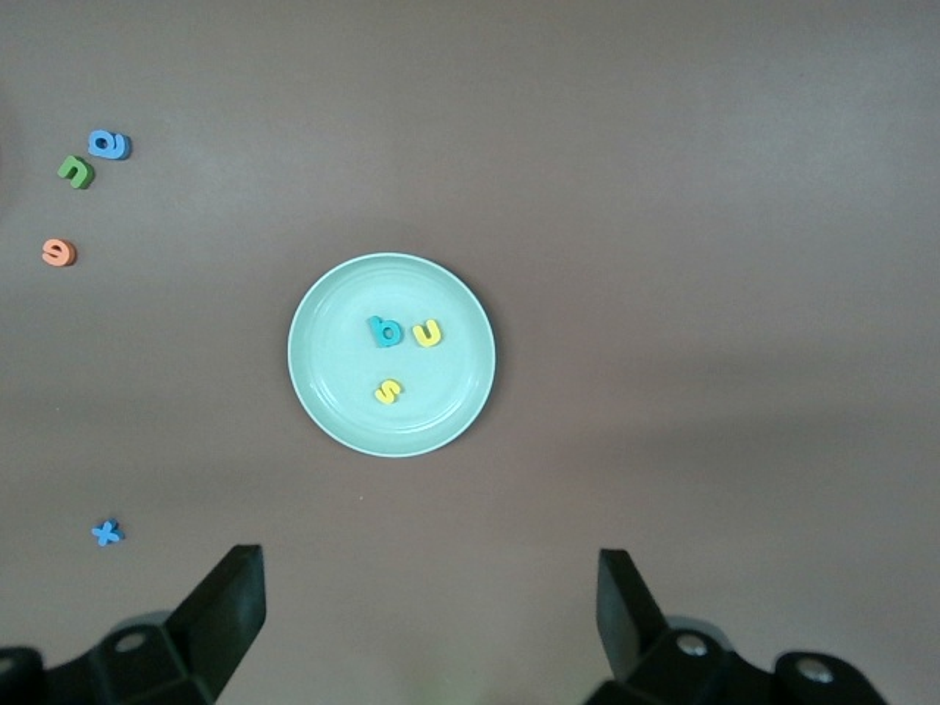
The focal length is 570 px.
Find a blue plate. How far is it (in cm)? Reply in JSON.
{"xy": [344, 356], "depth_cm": 56.1}
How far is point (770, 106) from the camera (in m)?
0.513
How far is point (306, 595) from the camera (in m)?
0.622
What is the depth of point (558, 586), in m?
0.612
